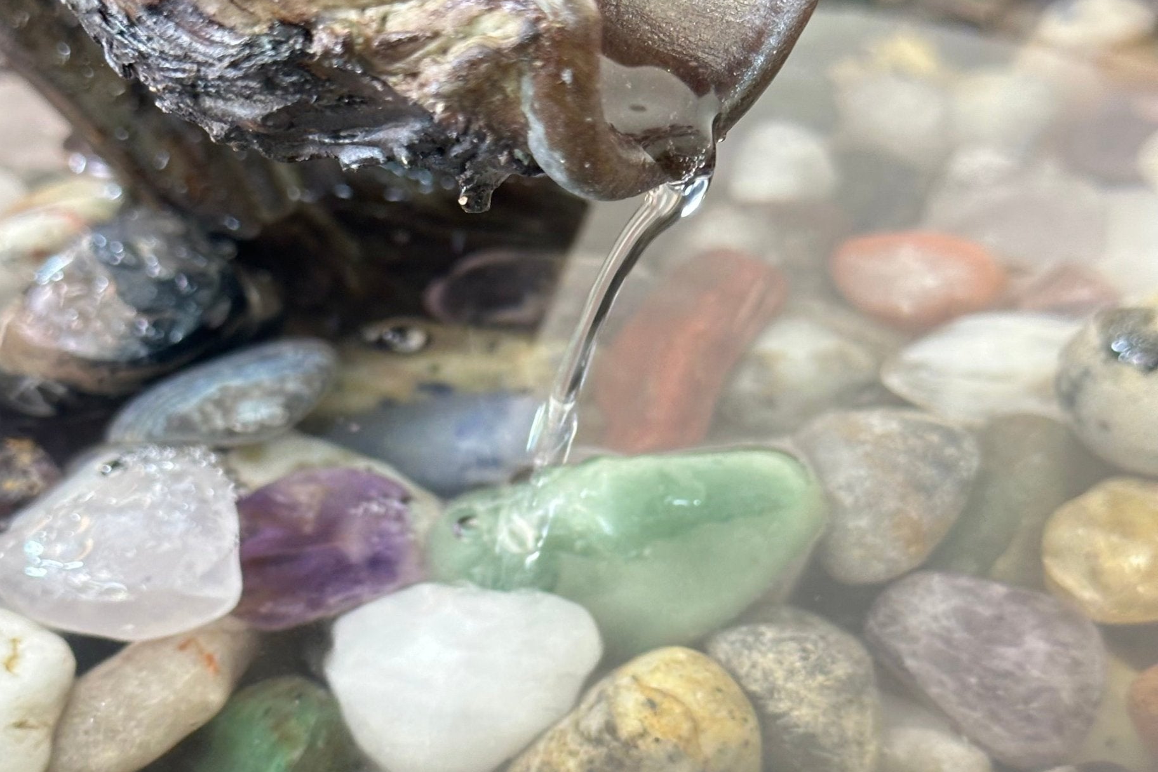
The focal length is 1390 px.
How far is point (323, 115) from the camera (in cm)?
8.6
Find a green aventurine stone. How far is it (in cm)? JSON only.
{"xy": [641, 538], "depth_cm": 11.7}
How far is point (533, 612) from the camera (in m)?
0.115
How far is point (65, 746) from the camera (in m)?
0.106
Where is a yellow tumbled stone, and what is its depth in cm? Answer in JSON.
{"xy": [646, 751], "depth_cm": 10.6}
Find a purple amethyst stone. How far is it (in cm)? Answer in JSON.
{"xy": [324, 546], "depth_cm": 11.8}
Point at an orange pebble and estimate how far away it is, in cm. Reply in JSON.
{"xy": [682, 351], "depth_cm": 13.5}
